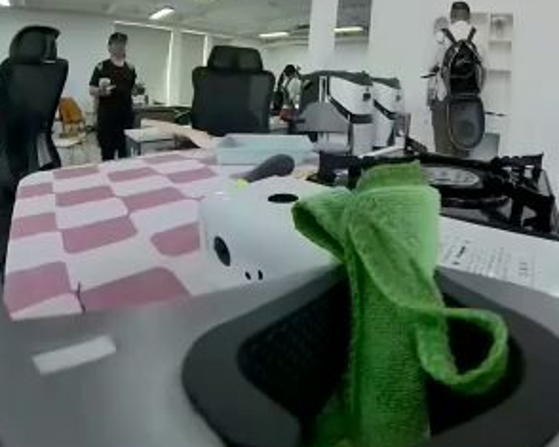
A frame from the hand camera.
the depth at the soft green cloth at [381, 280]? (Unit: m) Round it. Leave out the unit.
0.08

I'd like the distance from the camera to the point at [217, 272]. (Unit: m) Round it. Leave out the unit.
0.23

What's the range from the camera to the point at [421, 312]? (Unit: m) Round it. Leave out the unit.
0.08

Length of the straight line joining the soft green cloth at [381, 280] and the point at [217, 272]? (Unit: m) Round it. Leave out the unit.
0.17

